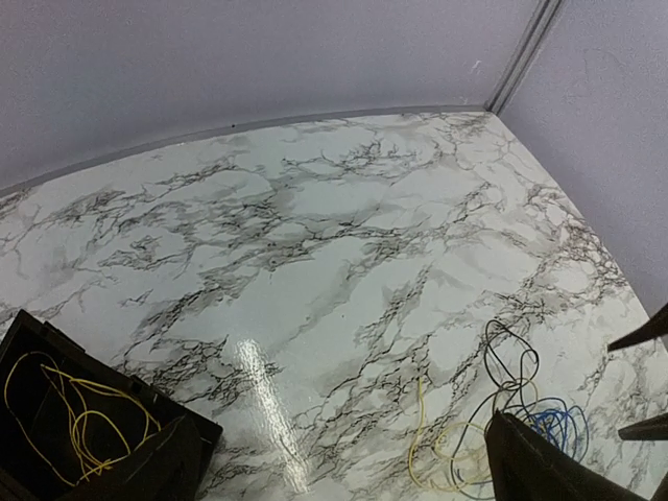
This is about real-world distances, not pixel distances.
**Question:** Tell me the distance between pixel (565, 418) and pixel (224, 187). No need to be exact.
**Answer:** ~47cm

**Question:** Distance of pixel (347, 422) from the lens? No need to be exact.
**Answer:** ~28cm

**Question:** Pixel (527, 161) or pixel (79, 372), farther from camera?
**Answer:** pixel (527, 161)

**Question:** Tell me how far into the scene pixel (501, 425) sits, measured from the camera. No need to be exact.
**Answer:** ~9cm

